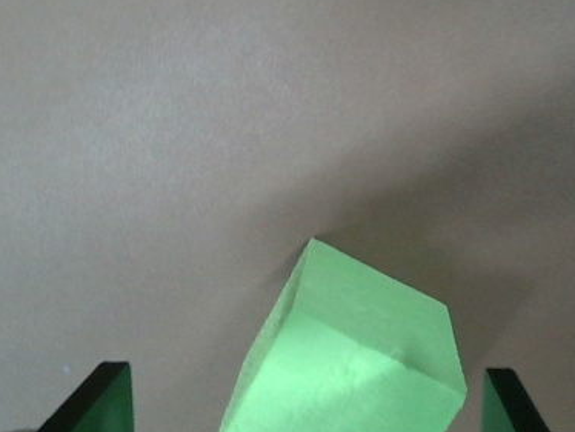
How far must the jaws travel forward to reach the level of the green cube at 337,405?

14 millimetres.

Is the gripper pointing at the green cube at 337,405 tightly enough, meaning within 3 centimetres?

Yep.

